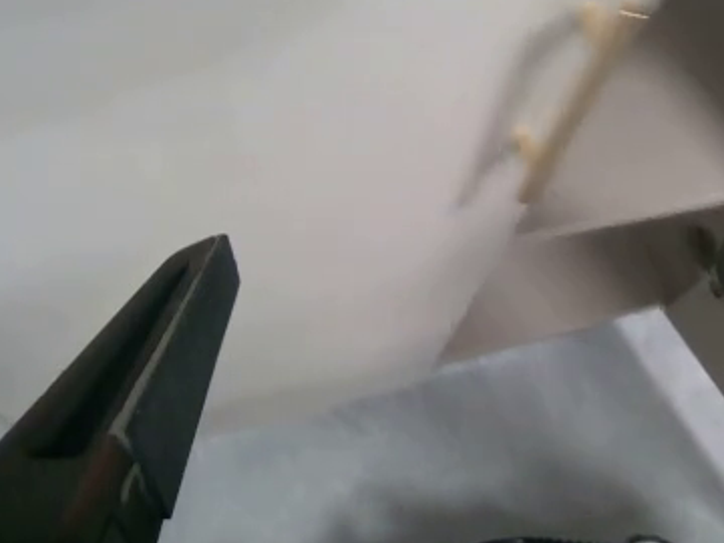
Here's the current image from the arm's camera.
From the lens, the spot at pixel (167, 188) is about 34 cm away.
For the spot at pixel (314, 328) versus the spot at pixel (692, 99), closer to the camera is the spot at pixel (314, 328).
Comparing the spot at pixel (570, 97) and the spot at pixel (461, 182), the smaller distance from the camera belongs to the spot at pixel (570, 97).
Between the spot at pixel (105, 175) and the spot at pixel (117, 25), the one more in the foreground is the spot at pixel (117, 25).
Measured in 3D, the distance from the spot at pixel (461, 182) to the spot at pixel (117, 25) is 23 cm.
